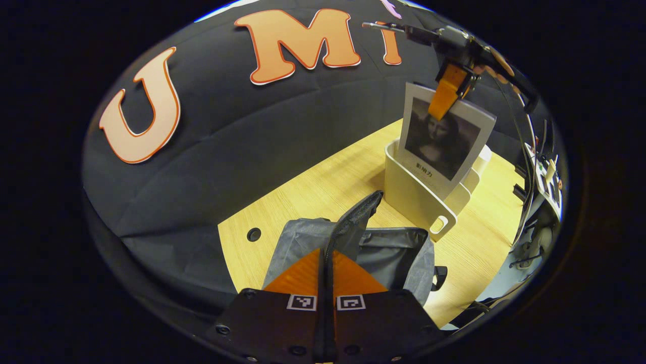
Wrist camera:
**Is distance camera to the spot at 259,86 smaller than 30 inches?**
yes

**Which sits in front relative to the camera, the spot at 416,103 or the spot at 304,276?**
the spot at 304,276

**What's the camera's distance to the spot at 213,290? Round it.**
18 inches

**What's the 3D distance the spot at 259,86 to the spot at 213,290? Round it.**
36 inches

